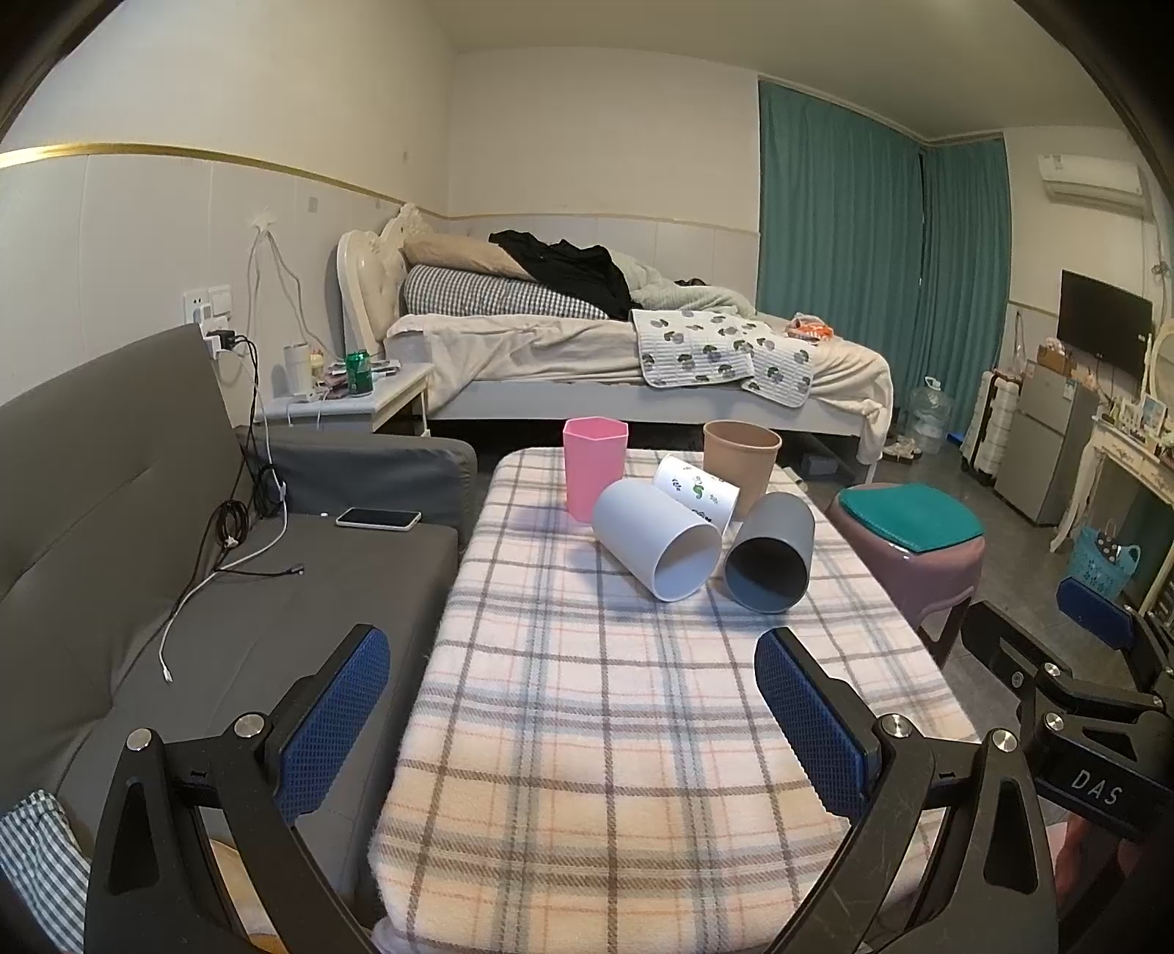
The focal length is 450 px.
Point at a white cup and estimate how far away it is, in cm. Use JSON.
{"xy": [662, 541], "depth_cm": 32.8}
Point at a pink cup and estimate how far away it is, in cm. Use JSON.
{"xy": [593, 445], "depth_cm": 41.6}
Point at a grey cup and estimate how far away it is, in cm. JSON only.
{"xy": [768, 564], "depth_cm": 38.9}
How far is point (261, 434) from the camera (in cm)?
79.6
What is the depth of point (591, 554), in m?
0.415
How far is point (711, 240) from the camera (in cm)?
257.2
